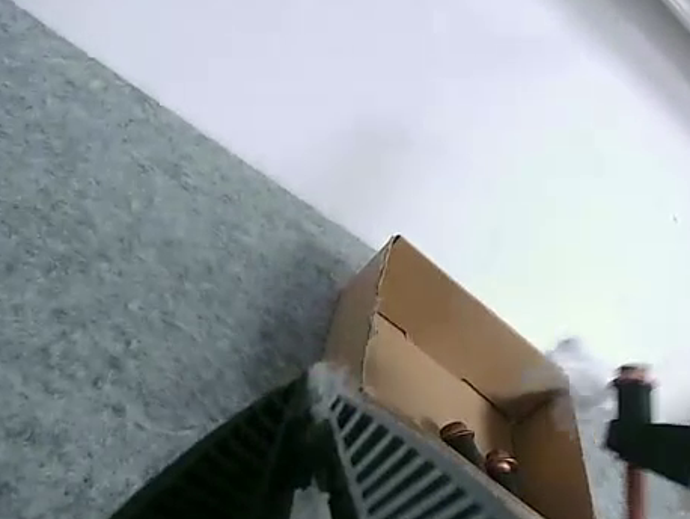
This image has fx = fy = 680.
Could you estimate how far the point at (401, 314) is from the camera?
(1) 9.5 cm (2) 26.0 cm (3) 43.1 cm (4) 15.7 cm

3

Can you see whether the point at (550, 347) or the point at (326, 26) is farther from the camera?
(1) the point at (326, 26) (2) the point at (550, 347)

2

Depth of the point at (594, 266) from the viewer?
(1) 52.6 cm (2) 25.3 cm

1

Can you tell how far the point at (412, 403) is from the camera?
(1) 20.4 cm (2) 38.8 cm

2

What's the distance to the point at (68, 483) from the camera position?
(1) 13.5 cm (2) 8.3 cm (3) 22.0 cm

3

